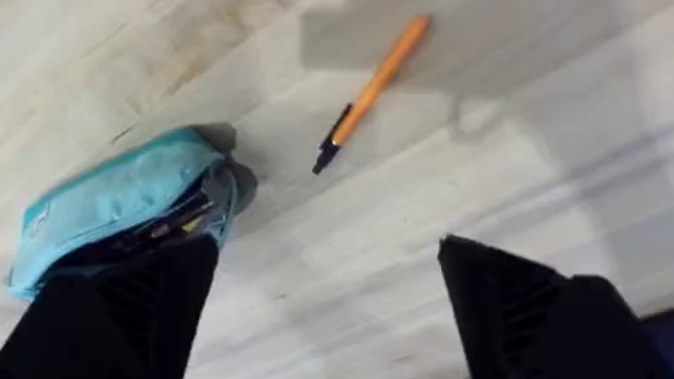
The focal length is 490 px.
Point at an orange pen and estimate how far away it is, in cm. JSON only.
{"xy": [354, 112], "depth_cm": 37.5}
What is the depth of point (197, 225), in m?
0.41
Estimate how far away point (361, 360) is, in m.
0.52
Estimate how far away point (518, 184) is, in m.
0.39
